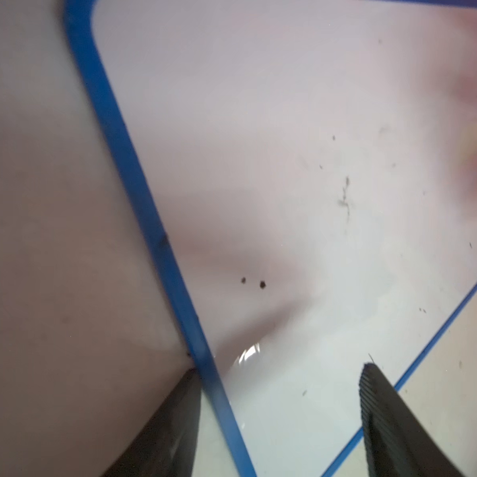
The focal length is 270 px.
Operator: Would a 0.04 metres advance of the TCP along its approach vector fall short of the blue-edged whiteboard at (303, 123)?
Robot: Yes
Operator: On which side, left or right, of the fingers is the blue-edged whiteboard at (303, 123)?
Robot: Right
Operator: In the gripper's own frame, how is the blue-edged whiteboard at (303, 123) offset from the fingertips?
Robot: 0.014 metres to the right, then 0.076 metres up, then 0.059 metres forward
